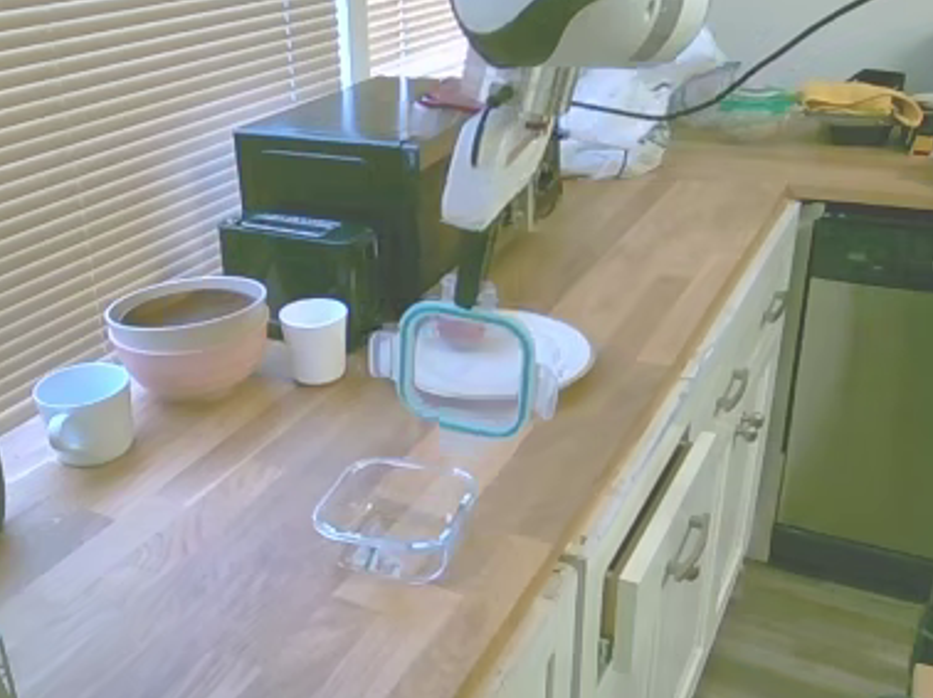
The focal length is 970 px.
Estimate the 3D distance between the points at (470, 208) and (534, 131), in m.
0.10
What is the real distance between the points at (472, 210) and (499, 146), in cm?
4.9
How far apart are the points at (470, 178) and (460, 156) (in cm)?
1.7
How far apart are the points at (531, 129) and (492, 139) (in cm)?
7.1
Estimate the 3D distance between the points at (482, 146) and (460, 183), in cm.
3.0
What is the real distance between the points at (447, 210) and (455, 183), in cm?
2.1
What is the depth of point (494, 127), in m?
0.69
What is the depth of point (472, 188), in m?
0.70
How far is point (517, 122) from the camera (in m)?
0.72
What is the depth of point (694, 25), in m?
0.63
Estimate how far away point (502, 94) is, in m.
0.71
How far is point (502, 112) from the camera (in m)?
0.72
